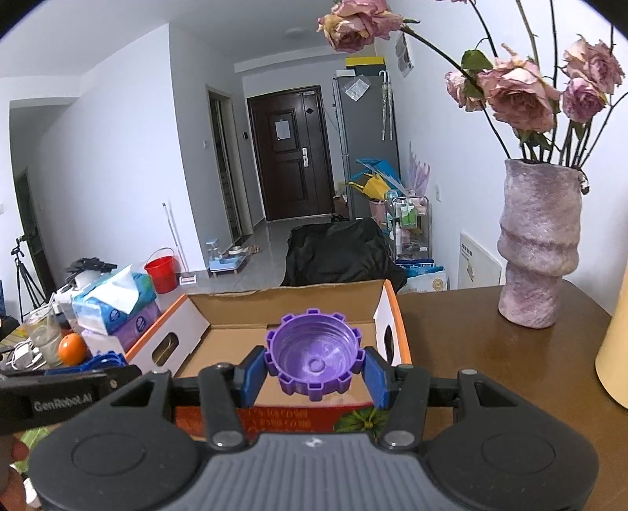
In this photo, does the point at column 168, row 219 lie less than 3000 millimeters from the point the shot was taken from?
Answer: Yes
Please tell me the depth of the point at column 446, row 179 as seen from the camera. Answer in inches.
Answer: It's about 53.8 inches away.
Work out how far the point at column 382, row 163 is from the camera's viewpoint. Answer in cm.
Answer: It's 221.9 centimeters away.
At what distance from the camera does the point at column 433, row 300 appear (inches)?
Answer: Estimated at 18.4 inches.
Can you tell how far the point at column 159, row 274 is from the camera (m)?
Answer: Close to 2.495 meters.
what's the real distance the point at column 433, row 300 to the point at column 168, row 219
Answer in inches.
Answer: Straight line: 104.7 inches.
